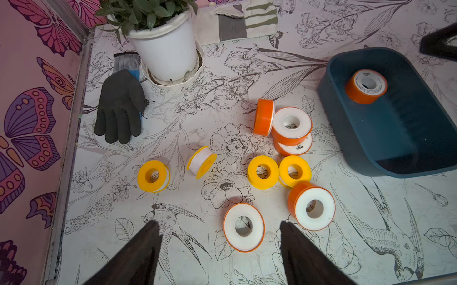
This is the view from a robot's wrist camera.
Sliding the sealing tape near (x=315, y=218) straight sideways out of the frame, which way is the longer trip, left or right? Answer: left
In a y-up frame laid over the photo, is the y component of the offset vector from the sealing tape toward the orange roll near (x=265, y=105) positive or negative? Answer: positive
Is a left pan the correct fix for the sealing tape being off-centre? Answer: no
